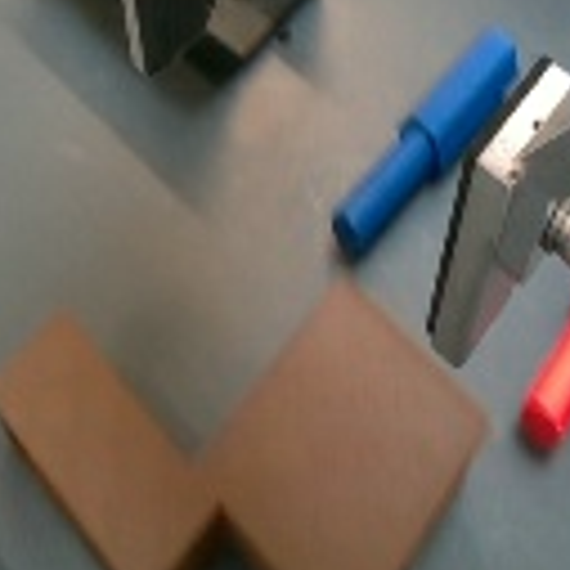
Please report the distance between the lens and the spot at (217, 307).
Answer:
I'd say 26.0 cm.
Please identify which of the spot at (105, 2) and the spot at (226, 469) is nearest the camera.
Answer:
That would be the spot at (226, 469).
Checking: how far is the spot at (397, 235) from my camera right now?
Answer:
Approximately 27.7 cm.
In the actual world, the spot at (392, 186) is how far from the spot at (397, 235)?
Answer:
It comes to 1.7 cm.
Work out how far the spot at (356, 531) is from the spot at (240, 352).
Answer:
Straight line: 7.5 cm.
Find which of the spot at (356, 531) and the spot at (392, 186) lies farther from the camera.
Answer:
The spot at (392, 186), it's more distant.
